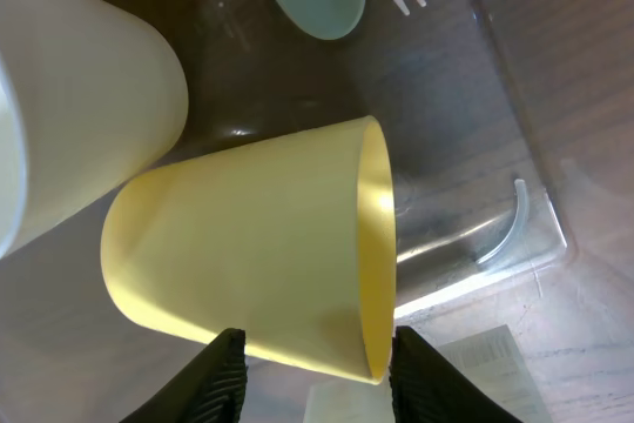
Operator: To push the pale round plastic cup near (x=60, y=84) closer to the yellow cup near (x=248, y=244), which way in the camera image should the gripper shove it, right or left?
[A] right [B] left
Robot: A
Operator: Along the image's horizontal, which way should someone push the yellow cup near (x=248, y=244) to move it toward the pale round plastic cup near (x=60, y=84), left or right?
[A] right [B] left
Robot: B
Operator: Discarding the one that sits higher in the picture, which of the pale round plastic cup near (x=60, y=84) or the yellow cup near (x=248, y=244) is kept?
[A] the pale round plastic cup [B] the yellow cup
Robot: B
